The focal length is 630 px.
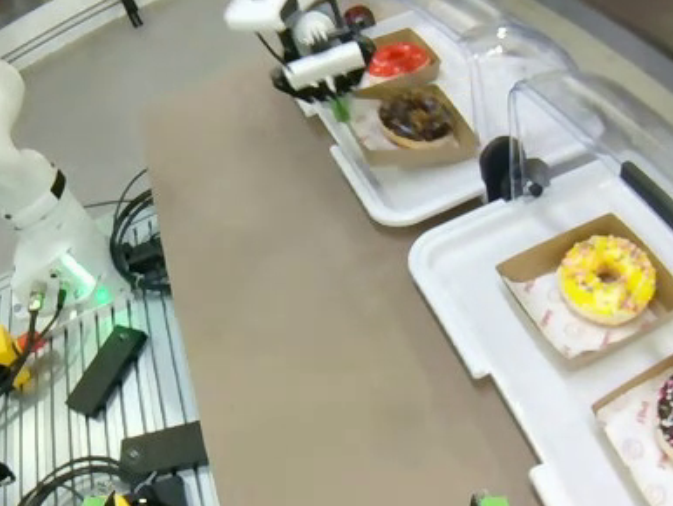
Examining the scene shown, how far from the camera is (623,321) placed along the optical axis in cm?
53.2

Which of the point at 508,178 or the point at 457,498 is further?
the point at 508,178

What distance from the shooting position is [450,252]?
0.649 metres

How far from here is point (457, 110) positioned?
76.7 cm

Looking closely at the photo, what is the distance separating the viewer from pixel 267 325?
0.663m

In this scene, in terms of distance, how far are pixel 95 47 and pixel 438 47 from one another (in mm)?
3396

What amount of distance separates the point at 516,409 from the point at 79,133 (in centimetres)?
288.5

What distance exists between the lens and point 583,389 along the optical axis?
51.4 centimetres

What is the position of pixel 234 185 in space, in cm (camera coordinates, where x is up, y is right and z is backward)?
(9.2, -13.7, -84.9)

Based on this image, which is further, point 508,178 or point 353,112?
point 353,112

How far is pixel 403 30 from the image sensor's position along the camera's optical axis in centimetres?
95.4

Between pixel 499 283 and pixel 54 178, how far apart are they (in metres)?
0.678

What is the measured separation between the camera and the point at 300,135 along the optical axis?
0.892m

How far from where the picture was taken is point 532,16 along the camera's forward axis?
2.675 m

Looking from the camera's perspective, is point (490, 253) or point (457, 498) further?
point (490, 253)

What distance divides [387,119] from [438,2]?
15.8 centimetres

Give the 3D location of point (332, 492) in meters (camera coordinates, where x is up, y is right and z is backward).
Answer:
(-0.205, -0.001, -0.516)
